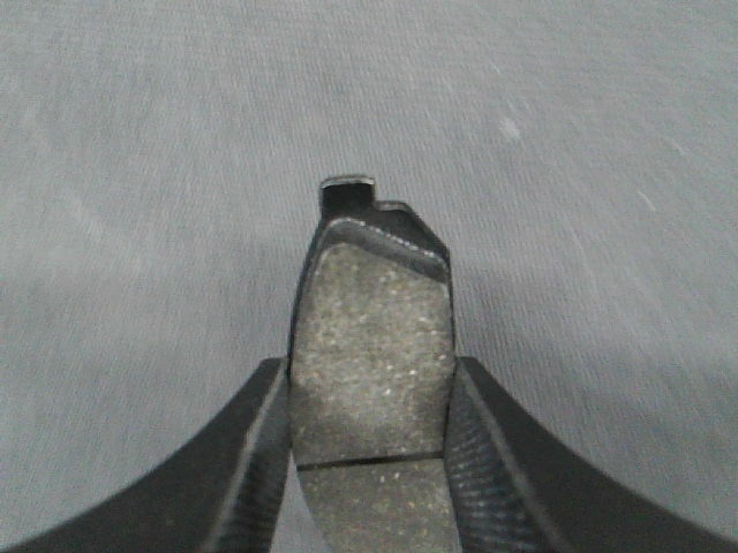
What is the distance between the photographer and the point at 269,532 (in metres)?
0.095

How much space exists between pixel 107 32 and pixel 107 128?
3.1 centimetres

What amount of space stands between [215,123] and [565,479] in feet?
0.488

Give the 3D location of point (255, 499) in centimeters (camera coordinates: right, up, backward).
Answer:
(-1.6, -3.5, -8.2)

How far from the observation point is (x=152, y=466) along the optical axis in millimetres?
194

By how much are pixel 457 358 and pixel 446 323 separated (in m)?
0.011

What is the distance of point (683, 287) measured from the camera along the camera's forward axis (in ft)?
0.528

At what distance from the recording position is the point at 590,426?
0.549 ft

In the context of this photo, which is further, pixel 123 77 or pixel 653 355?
pixel 123 77

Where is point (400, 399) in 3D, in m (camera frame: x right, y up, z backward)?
(0.007, -0.028, -0.114)

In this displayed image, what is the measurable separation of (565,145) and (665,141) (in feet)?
0.087

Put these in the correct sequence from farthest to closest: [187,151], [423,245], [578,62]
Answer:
[187,151], [578,62], [423,245]

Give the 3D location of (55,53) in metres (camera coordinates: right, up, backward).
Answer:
(-0.103, 0.068, -0.190)

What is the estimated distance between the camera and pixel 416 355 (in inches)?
4.43

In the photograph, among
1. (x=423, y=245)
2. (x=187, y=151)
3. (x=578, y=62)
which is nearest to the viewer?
(x=423, y=245)

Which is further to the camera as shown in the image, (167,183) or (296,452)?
(167,183)

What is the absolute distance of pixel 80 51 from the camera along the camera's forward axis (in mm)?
188

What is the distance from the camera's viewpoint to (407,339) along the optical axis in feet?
0.366

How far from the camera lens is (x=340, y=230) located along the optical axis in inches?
4.31

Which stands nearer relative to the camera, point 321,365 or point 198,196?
point 321,365

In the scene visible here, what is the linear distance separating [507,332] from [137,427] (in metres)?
0.127

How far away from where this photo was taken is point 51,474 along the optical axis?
7.95 inches

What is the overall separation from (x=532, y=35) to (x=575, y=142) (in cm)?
3.3
